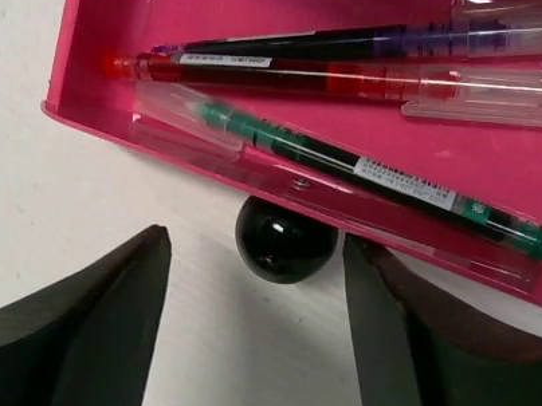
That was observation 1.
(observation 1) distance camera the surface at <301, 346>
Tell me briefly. Roughly 18.3 cm from the viewpoint.
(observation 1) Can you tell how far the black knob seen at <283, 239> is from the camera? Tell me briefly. Estimated at 14.9 cm.
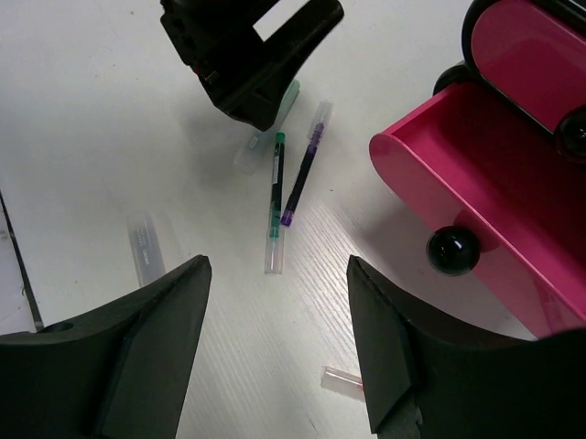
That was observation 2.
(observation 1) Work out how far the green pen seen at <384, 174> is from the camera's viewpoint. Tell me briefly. It's about 15.5 cm away.
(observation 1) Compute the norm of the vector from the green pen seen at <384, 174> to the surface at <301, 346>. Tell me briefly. Estimated: 6.8 cm.
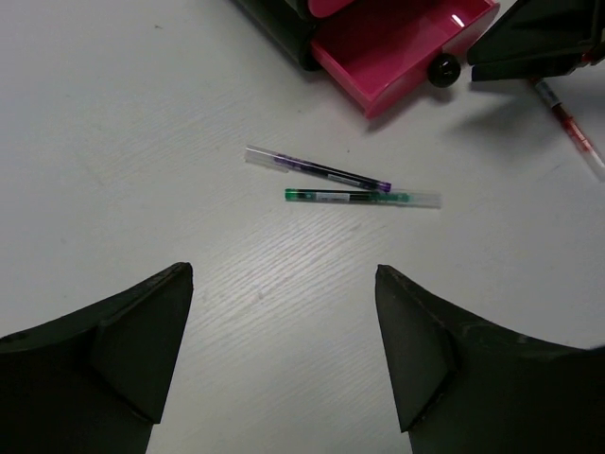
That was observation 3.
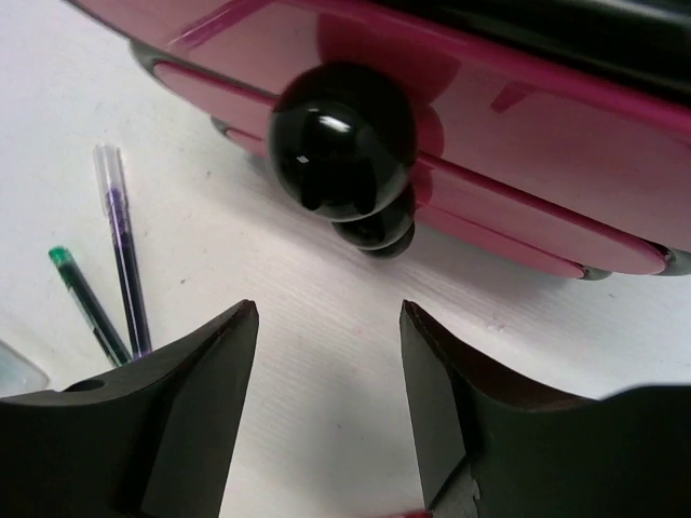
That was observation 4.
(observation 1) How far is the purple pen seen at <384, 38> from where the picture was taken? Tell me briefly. Maybe 15.0 cm.
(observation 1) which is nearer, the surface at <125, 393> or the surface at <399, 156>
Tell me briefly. That's the surface at <125, 393>.
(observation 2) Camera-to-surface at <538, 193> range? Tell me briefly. Its depth is about 24.8 cm.
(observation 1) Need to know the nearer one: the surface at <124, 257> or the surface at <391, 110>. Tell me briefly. The surface at <124, 257> is nearer.
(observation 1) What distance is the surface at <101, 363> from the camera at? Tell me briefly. Estimated at 9.6 cm.
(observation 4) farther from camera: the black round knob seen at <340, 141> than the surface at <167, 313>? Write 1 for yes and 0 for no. 0
